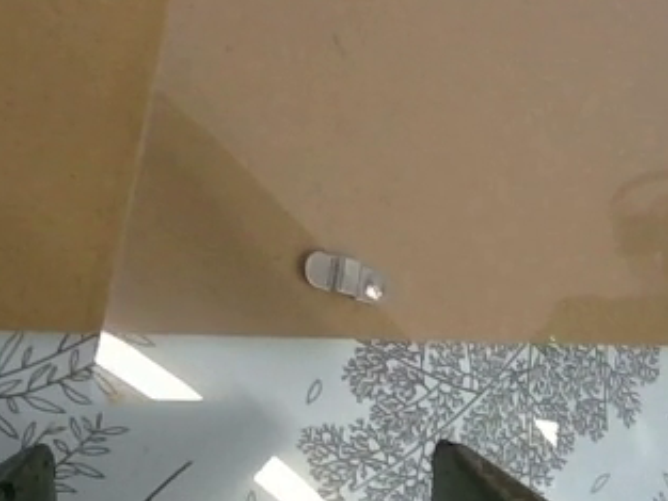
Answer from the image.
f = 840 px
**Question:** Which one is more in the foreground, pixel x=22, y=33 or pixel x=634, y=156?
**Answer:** pixel x=22, y=33

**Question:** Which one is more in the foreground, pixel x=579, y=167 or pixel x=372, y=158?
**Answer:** pixel x=372, y=158

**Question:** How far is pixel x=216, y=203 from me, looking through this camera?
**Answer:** 0.169 m

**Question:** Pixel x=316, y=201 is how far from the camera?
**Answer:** 0.183 m

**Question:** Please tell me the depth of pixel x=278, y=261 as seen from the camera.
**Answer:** 0.176 m

